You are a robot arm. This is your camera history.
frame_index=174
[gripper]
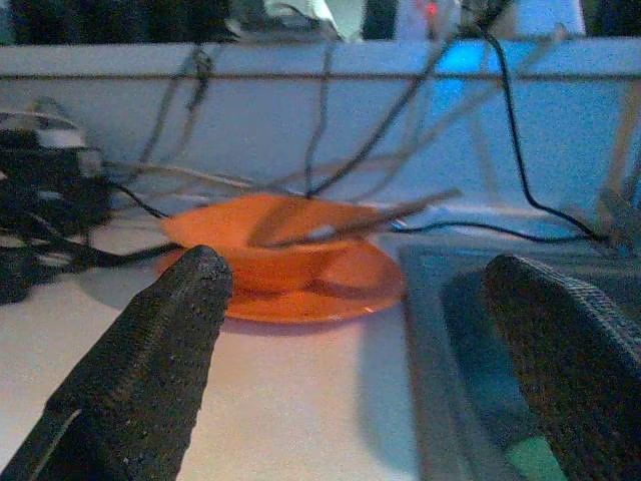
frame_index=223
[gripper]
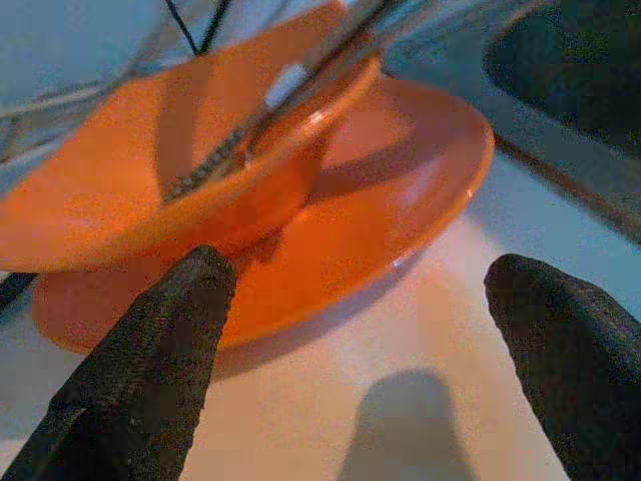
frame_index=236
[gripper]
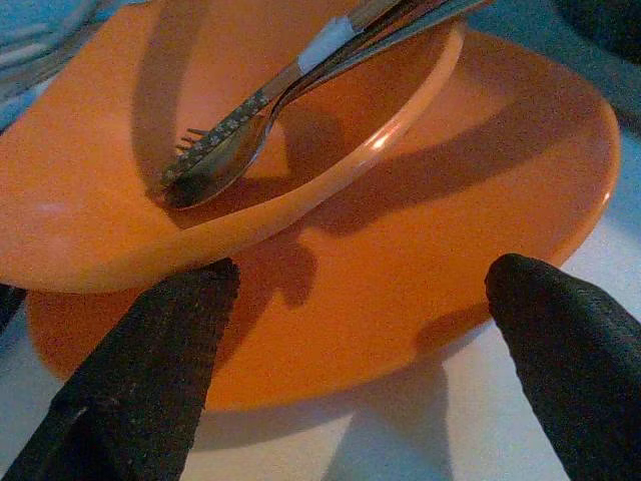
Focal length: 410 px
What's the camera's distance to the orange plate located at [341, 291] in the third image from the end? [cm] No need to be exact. About 37 cm.
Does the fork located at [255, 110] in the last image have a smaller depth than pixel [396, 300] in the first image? Yes.
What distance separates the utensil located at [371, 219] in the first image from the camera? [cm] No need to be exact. About 35 cm.
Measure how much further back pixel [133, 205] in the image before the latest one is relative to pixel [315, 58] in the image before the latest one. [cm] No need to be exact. About 6 cm.
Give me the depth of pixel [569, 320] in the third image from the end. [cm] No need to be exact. About 7 cm.
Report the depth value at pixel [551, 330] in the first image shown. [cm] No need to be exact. About 7 cm.
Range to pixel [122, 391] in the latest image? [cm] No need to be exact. About 6 cm.
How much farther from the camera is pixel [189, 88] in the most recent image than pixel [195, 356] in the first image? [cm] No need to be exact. 10 cm.
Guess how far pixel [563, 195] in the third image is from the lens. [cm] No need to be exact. About 12 cm.
